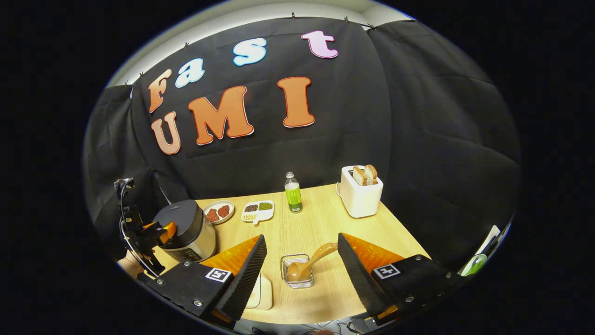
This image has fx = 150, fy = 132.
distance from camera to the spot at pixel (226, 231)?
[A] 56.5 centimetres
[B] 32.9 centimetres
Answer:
A
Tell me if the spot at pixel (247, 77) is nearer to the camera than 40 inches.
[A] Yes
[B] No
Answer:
A
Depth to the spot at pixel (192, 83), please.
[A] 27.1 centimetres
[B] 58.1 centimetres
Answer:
B
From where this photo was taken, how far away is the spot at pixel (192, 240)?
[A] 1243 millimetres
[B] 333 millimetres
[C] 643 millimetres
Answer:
B
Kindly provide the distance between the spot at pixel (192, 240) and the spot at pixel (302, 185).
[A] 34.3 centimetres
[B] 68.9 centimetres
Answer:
B
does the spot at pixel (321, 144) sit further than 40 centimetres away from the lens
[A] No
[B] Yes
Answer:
B
